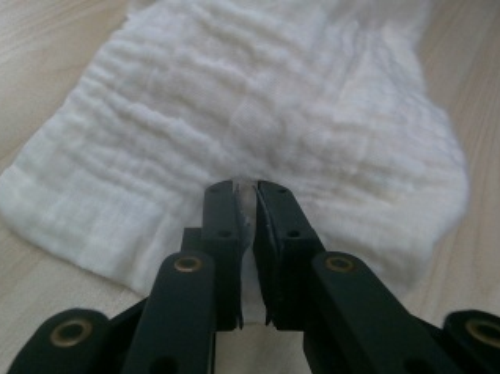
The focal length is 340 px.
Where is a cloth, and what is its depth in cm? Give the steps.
Position in the image: (257, 102)
Opposite edges: (22, 147), (459, 147)
Span in pixels = 459 - 22 = 437 px
True span ≈ 16.9 cm
Distance = focal length × true span / span in pixels = 340 × 16.9 / 437 = 13.1 cm
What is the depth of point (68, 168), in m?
0.117
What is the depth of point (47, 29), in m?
0.149
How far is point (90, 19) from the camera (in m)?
0.156
